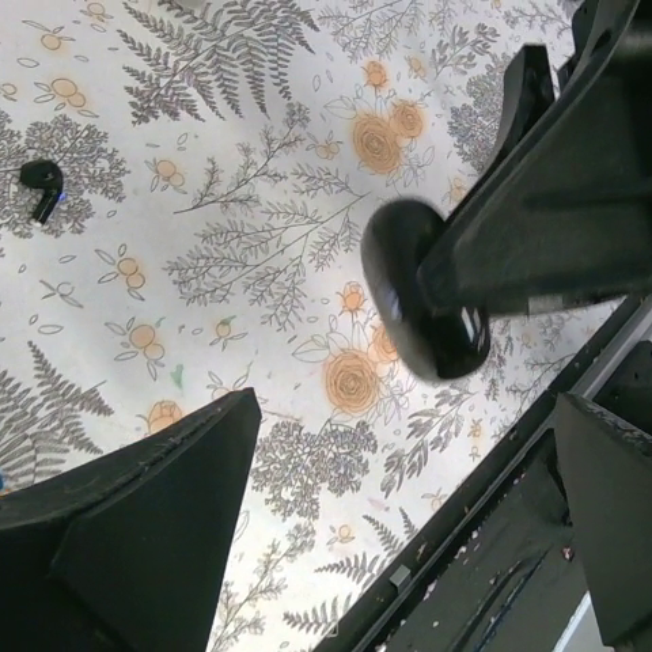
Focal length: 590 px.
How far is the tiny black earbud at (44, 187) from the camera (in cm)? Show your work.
Real size ~ 2.5 cm
Edges: (35, 160), (52, 212)
Apparent size = sqrt((52 - 35)**2 + (212 - 160)**2) = 55 px
Distance = focal length * real size / apparent size = 590 * 2.5 / 55 = 26.8 cm
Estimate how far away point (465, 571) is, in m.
0.403
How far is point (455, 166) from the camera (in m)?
0.465
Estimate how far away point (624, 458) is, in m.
0.100
